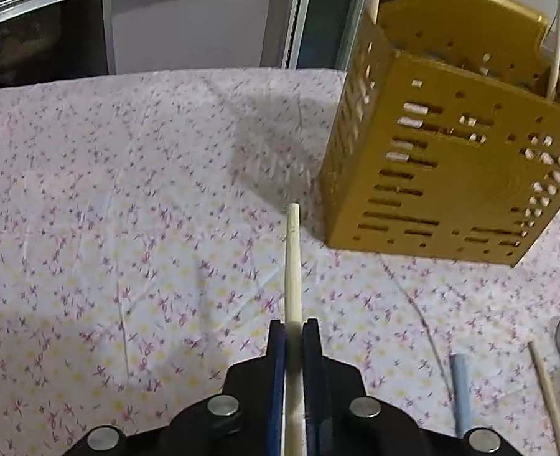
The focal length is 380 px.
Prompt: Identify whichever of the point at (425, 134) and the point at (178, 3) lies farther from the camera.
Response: the point at (178, 3)

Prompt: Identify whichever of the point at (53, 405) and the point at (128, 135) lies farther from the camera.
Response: the point at (128, 135)

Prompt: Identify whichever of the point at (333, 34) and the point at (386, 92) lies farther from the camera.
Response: the point at (333, 34)

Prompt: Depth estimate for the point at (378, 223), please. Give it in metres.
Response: about 0.221 m

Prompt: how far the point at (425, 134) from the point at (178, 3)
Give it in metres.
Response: about 0.908 m

